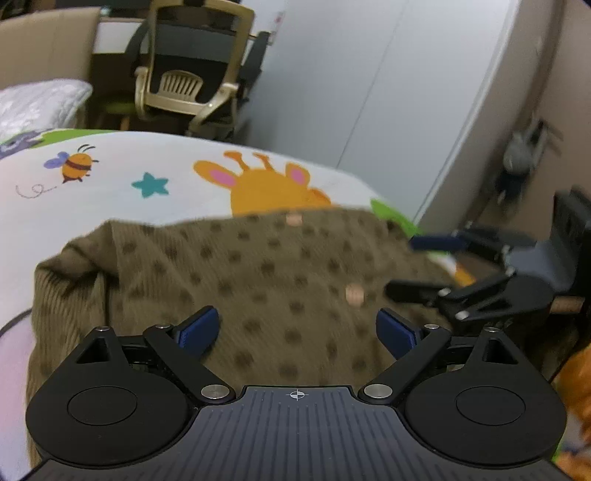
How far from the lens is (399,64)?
2.367 ft

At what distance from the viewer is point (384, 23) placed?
0.709 metres

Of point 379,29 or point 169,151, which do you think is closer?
point 169,151

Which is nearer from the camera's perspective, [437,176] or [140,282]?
[140,282]

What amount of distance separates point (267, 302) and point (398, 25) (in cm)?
99.7

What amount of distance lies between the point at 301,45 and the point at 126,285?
1.301 meters

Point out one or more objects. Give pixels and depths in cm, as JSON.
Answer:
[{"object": "brown knitted cardigan", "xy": [266, 281], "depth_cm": 17.4}, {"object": "white cartoon sheet", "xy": [148, 178], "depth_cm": 27.5}, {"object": "wardrobe wall", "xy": [369, 74], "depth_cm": 81.8}]

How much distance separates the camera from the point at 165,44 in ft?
2.821

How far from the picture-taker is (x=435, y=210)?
817 millimetres

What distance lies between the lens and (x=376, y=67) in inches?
31.03

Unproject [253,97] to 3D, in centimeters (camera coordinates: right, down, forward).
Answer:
(-23.6, -79.9, 136.2)

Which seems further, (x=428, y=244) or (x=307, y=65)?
(x=307, y=65)

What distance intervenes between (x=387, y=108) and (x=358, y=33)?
1.153 feet

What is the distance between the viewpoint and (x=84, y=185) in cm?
22.0

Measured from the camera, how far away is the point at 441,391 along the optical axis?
55mm

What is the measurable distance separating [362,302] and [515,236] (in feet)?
0.605

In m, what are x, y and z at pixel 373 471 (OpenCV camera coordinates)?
(0.014, 0.041, 0.036)

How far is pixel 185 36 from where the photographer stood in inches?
35.40
